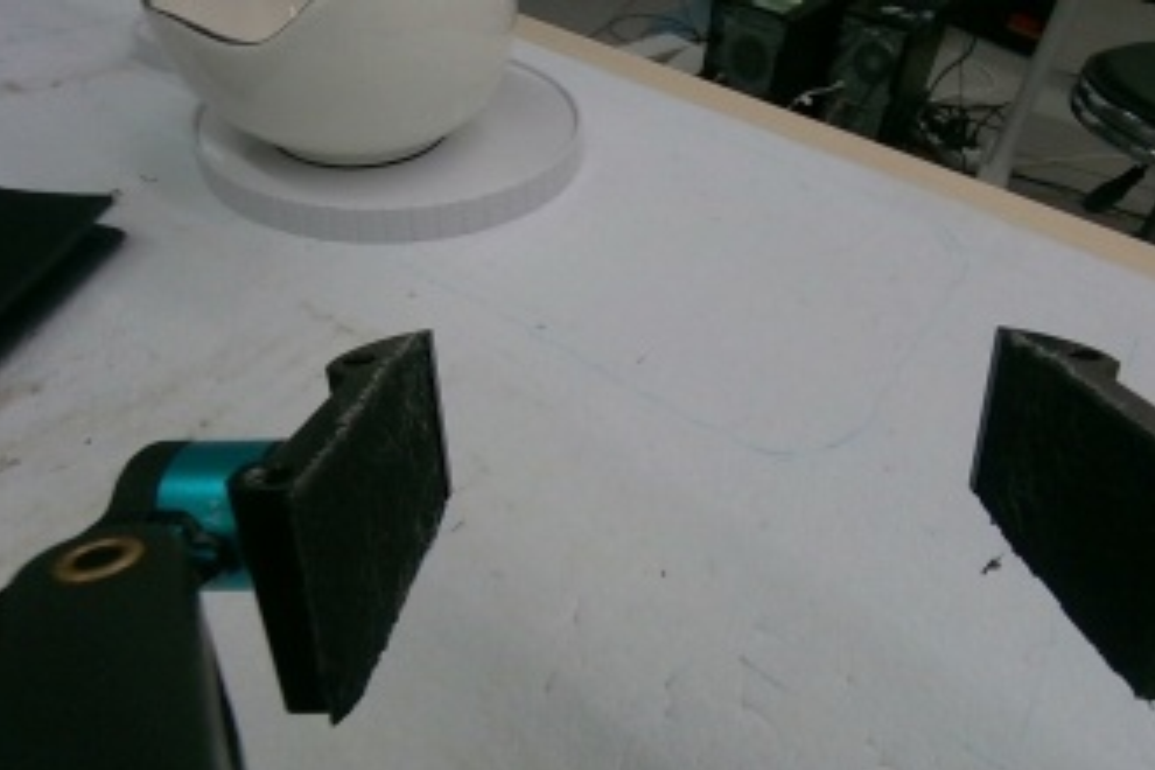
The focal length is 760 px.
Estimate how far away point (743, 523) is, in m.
0.217
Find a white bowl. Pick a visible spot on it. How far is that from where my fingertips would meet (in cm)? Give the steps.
Where the fingertips would meet: at (710, 463), depth ≈ 11.2 cm
White bowl: at (348, 78), depth ≈ 26.0 cm
Ahead = object depth - fingertip depth = 26.0 - 11.2 = 14.8 cm
Right of the fingertips ≈ -11.3 cm
Down from the fingertips ≈ -12.4 cm
Straight-line distance = √(ahead² + right² + down²) = √(14.8² + (-11.3)² + (-12.4)²) = 22.4 cm
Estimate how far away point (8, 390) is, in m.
0.227
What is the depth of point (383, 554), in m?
0.090
